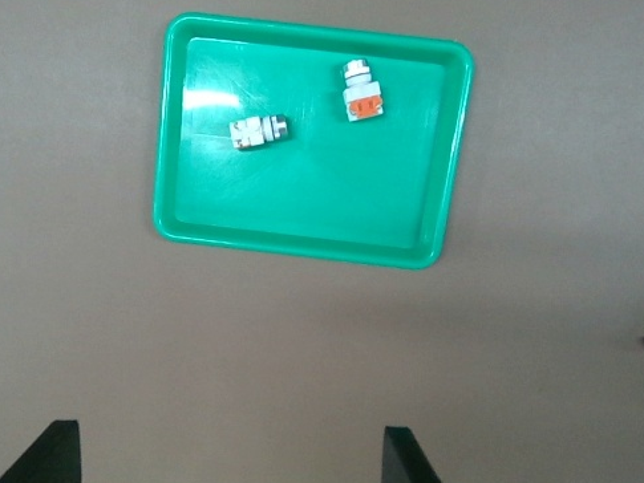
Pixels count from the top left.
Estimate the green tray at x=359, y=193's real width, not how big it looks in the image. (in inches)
13.2
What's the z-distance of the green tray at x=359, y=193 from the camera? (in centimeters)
60.9
